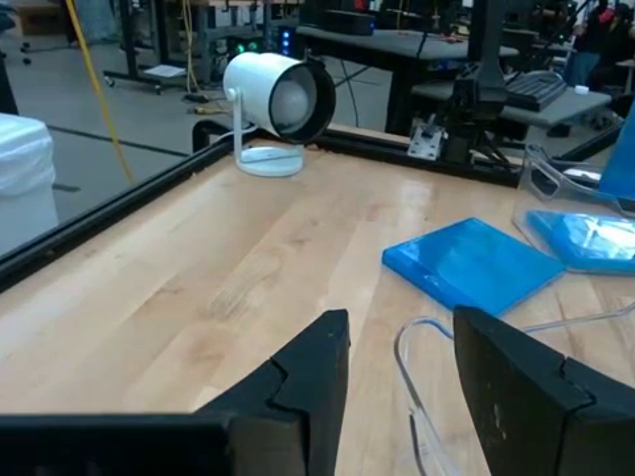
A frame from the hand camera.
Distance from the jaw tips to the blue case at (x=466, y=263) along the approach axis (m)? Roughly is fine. Close to 0.34 m.
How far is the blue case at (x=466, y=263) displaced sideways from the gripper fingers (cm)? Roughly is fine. That's 11 cm to the right.
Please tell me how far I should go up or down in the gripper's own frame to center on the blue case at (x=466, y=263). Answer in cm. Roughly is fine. It's 13 cm down in the gripper's frame.
